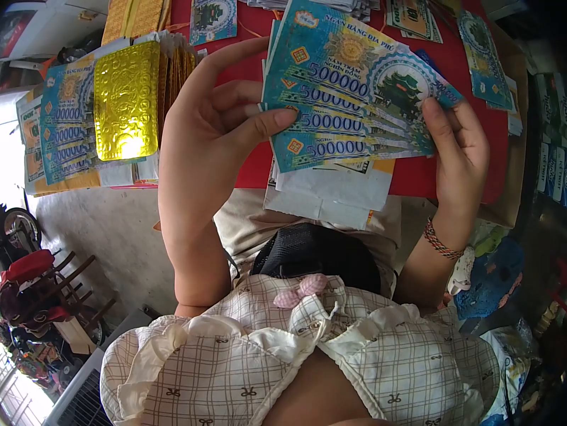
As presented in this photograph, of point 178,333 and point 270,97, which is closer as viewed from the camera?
point 270,97

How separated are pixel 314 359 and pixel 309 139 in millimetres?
189

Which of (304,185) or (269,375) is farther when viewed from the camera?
(304,185)

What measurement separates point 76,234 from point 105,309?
0.628 metres

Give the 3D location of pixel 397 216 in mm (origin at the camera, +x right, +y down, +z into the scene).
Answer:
(232, 5, 403)

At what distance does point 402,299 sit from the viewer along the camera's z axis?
12.00 inches

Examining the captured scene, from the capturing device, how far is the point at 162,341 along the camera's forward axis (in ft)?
0.482

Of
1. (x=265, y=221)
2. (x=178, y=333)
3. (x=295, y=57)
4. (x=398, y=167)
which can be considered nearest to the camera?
(x=295, y=57)

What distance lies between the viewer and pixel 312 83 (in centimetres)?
13.4

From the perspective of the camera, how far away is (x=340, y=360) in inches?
6.09

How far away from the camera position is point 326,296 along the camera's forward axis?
22.1 centimetres

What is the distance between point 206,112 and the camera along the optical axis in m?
0.128

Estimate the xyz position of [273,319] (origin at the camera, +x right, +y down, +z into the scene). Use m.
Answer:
(-0.009, 0.107, 0.202)

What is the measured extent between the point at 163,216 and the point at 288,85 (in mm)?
129

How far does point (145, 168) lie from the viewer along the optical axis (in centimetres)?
14.5

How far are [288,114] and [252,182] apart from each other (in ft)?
0.353

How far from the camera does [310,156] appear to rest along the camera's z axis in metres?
0.174

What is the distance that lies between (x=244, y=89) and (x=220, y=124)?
31 mm

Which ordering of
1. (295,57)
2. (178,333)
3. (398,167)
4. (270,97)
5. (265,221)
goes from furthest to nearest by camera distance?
(265,221) > (398,167) > (178,333) > (270,97) > (295,57)

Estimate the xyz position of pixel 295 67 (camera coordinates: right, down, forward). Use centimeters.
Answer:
(1.0, -9.9, 12.5)

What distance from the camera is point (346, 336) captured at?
15.5 centimetres

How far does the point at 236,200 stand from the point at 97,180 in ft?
0.887

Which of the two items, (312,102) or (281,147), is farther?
(281,147)
